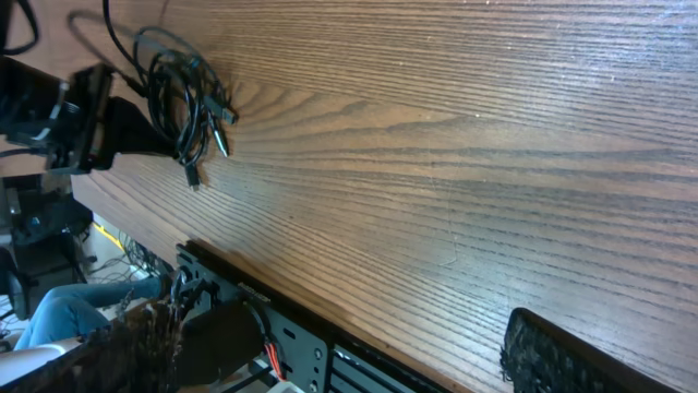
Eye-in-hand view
From where the picture was taken, point (x=678, y=95) is about 16.6 cm away.
The photo places point (x=398, y=167) at a depth of 25.9 cm.
Measured from the camera, the farther of point (x=281, y=39) and point (x=648, y=24) is point (x=281, y=39).
Of point (x=223, y=338) and point (x=27, y=300), the camera is closer to point (x=223, y=338).
The camera sees point (x=248, y=254) at a depth of 38.7 cm.
Taking depth into account, point (x=648, y=24) and point (x=398, y=167) are 15.3 cm apart.
